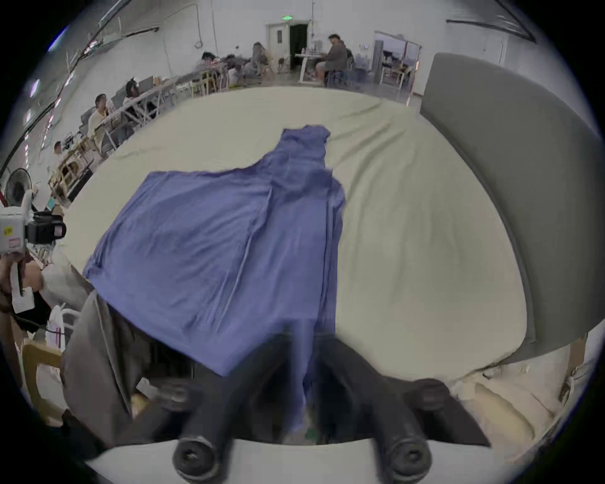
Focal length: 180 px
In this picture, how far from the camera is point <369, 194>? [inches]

It's roughly 13.7 in from the lens.

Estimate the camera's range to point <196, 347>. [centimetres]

Around 19.7 cm.

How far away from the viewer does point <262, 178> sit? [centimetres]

Roughly 35.6 cm.

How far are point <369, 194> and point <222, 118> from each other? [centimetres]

69.3 cm

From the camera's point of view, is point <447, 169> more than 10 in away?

Yes.

